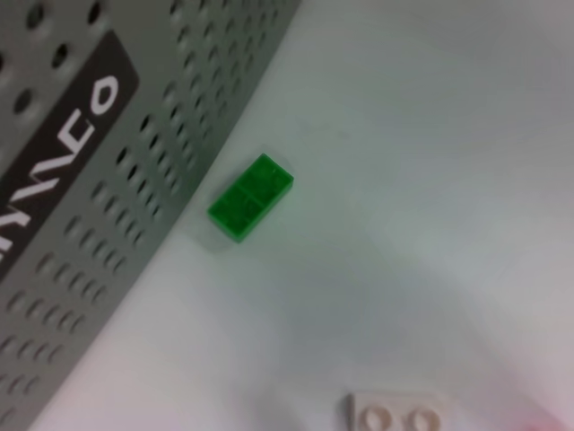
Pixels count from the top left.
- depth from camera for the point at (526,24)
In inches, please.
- The point at (526,24) sits about 9.5 in away.
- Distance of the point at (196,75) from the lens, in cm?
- I'd say 15.2 cm.
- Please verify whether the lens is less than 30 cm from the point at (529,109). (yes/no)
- yes
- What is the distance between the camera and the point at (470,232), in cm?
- I'd estimate 21.3 cm.
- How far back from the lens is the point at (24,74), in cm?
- That's 8.8 cm.
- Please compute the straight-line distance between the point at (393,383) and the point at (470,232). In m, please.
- roughly 0.066 m
